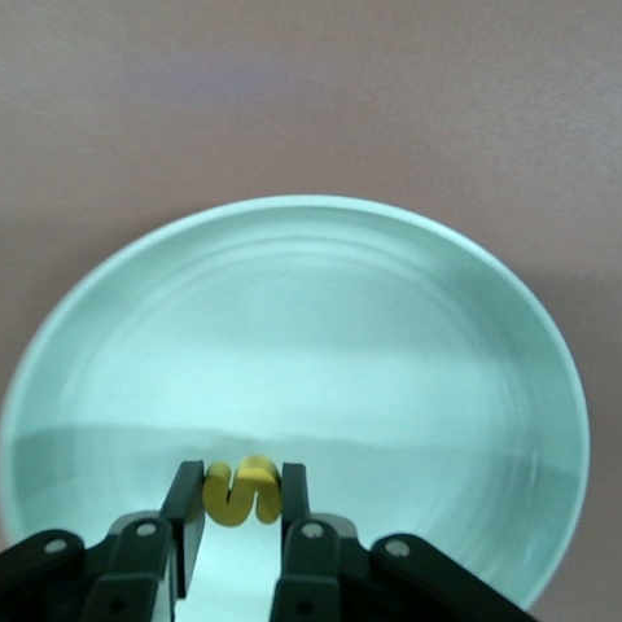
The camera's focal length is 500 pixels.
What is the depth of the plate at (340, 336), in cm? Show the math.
True size: about 18.2 cm
Edge pixels: (27, 349), (587, 421)
Size in pixels = sqrt((587 - 27)^2 + (421 - 349)^2) = 565 px
Distance from the camera = focal length * true size / size in pixels = 500 * 18.2 / 565 = 16.1 cm
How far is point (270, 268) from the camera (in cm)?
16.6
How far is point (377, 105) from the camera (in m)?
0.16
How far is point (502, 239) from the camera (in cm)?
17.5
